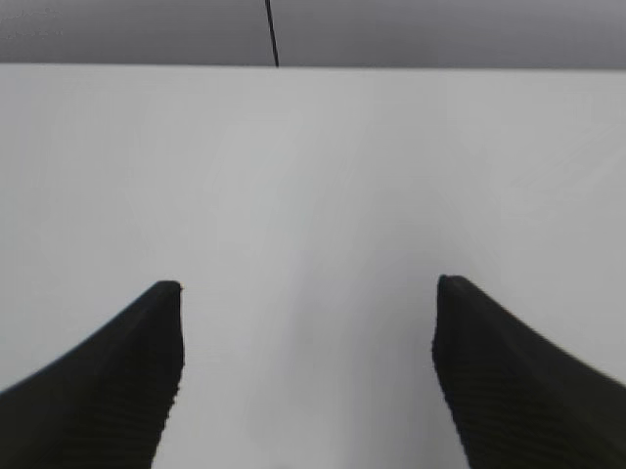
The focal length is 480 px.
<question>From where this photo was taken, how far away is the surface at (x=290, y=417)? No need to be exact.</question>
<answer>Around 27 cm.</answer>
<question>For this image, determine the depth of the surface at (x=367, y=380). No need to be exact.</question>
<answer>Around 28 cm.</answer>
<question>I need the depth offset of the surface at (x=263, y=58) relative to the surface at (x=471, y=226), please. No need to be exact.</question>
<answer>Around 20 cm.</answer>
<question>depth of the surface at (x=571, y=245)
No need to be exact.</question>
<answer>Around 30 cm.</answer>
